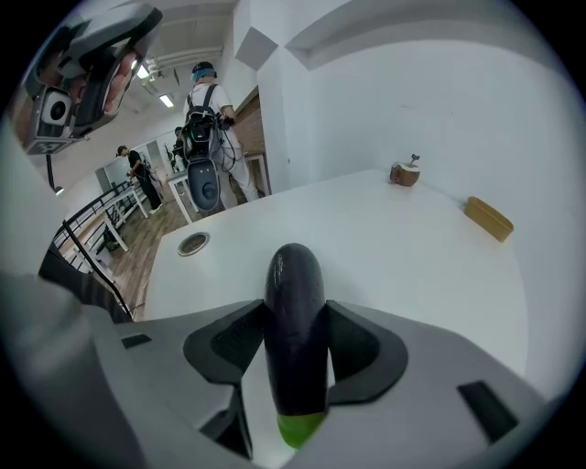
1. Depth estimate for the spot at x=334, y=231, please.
24.5 centimeters
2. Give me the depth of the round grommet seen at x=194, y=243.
23.8 centimeters
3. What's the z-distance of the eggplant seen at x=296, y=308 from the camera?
9.1 centimeters
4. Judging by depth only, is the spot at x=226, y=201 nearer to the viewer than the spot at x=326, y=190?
No
